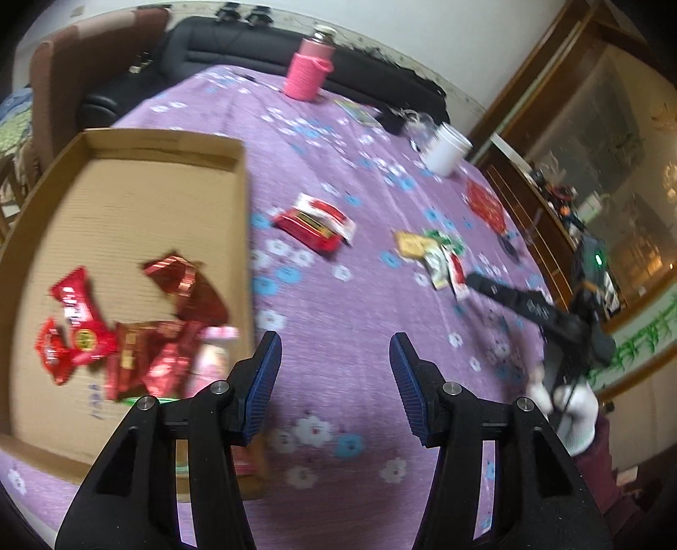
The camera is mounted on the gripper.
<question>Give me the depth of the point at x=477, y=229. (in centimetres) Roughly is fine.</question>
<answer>Maybe 46 cm.</answer>
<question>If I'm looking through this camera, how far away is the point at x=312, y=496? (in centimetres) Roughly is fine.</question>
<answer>I'd say 13 cm.</answer>
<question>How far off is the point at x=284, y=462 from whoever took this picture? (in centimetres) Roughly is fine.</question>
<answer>Depth: 14 cm.</answer>
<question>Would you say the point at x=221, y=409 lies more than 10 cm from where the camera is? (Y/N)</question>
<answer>N</answer>
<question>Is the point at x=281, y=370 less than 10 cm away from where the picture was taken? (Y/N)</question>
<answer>N</answer>
